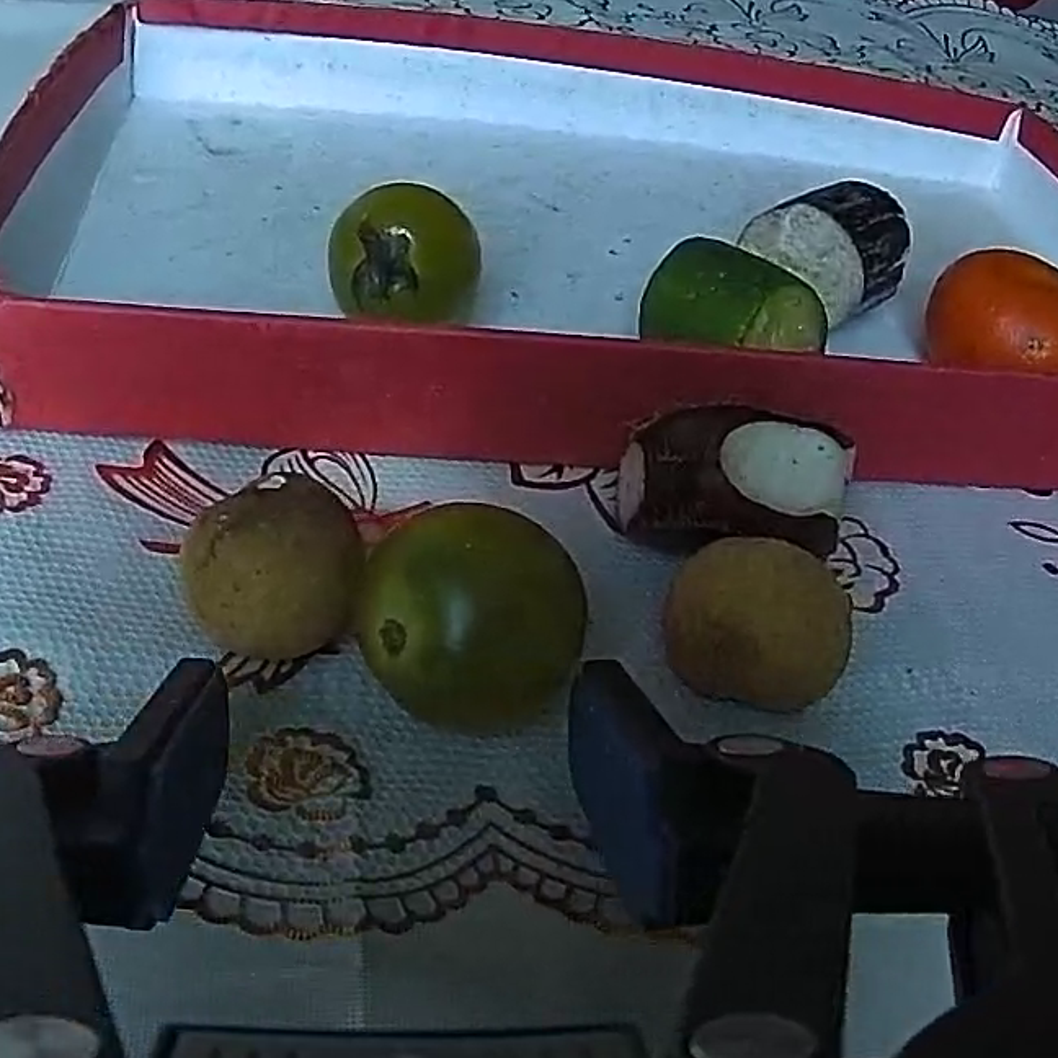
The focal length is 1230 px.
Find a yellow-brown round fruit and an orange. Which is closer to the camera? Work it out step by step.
Yellow-brown round fruit: pixel (270, 564), depth ≈ 17.6 cm
Orange: pixel (996, 306), depth ≈ 26.0 cm
Compare the depths: 17.6 < 26.0
Answer: yellow-brown round fruit
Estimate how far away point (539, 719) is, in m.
0.184
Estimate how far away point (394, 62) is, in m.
0.375
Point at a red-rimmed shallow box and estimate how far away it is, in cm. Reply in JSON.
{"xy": [134, 173], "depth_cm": 32.5}
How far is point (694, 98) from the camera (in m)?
0.385
